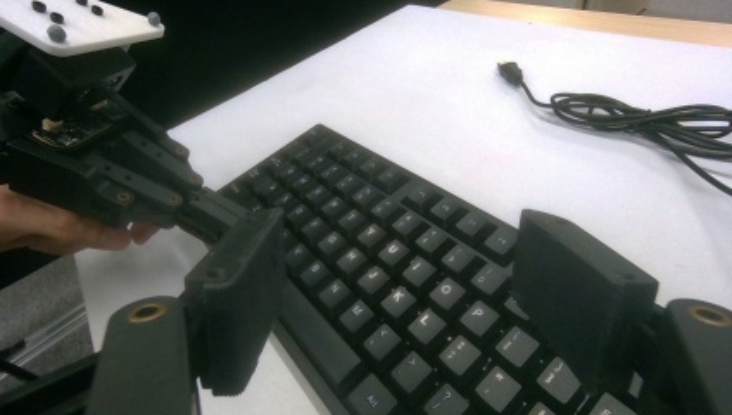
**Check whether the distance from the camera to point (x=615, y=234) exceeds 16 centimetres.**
yep

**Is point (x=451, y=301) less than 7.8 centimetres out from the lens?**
nope

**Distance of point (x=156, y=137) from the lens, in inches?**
about 8.5 inches

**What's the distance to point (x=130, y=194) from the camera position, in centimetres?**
about 18.0 centimetres

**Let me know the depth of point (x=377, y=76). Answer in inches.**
about 15.9 inches

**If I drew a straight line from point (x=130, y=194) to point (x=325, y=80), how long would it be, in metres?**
about 0.287 metres

